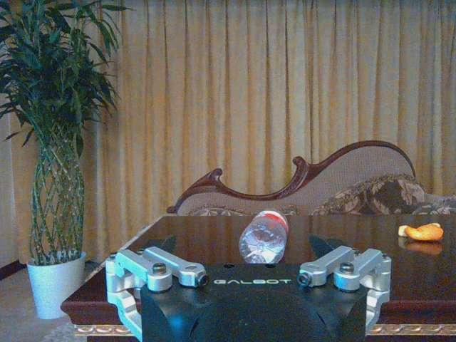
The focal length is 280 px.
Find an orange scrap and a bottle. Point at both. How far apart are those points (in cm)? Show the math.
Orange scrap: at (424, 231), depth ≈ 51.3 cm
Bottle: at (265, 235), depth ≈ 38.2 cm
Gap across the image ≈ 31.1 cm
Depth gap = 51.3 − 38.2 = 13.1 cm
Total distance = √(gap across the image² + depth gap²) = √(31.1² + 13.1²) = 33.7 cm
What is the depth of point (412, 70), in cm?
245.5
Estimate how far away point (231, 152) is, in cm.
245.8
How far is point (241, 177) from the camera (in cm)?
247.4
